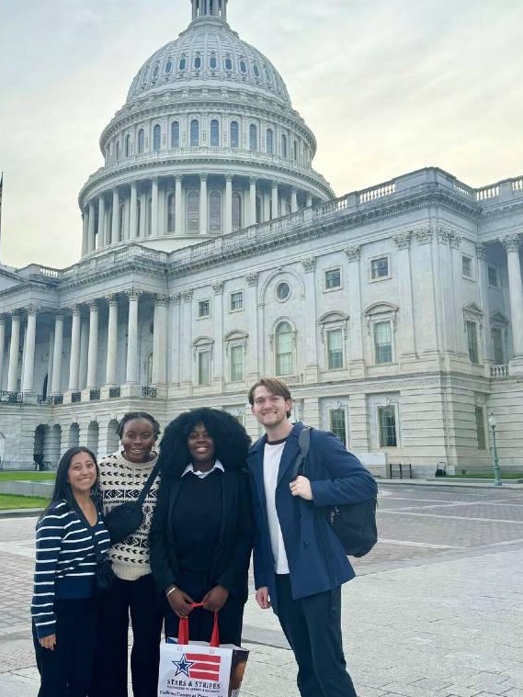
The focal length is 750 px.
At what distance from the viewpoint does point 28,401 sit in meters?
67.3

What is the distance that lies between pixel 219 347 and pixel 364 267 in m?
15.0

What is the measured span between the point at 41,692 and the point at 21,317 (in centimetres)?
7161

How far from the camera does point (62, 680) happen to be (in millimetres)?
4770

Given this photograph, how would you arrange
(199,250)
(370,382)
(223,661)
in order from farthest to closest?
1. (199,250)
2. (370,382)
3. (223,661)

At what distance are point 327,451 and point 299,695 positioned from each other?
2.61 meters

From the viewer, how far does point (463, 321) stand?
155 feet

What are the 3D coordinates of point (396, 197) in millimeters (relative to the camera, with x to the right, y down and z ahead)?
(8671, -9706, 47938)

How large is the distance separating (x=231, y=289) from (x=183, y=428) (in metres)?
55.2

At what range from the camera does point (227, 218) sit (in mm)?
78606

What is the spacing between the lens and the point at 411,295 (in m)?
47.3

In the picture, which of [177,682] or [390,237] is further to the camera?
[390,237]

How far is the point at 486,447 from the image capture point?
47.3 metres

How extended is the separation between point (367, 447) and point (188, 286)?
23082mm

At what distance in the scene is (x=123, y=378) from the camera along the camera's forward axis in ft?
228

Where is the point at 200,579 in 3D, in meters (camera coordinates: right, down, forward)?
(-0.39, 1.48, 4.83)

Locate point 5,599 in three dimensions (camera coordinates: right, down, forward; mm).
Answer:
(-3597, 3524, 10528)

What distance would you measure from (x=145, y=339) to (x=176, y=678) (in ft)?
213

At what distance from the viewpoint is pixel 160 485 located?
5071 millimetres

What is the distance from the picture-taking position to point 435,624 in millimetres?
8641

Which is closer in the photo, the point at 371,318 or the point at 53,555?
the point at 53,555

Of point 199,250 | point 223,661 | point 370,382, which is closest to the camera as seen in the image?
point 223,661

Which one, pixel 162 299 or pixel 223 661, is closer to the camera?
pixel 223 661
